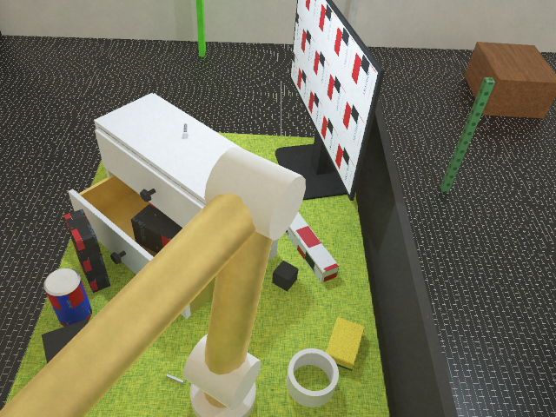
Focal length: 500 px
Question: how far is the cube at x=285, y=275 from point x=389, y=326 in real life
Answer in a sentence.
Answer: The Euclidean distance from point x=389, y=326 to the cube at x=285, y=275 measures 24.9 cm.

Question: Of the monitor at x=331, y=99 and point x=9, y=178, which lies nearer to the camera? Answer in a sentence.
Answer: Of the monitor at x=331, y=99 and point x=9, y=178, nearest the camera position is the monitor at x=331, y=99.

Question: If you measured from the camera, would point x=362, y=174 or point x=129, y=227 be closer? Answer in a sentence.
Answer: Of point x=362, y=174 and point x=129, y=227, the shallower in depth is point x=129, y=227.

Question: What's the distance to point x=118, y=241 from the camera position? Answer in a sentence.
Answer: Measured from the camera, point x=118, y=241 is 107.1 cm away.

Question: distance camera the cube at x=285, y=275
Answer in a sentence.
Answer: The camera sees the cube at x=285, y=275 at a depth of 109.4 cm.

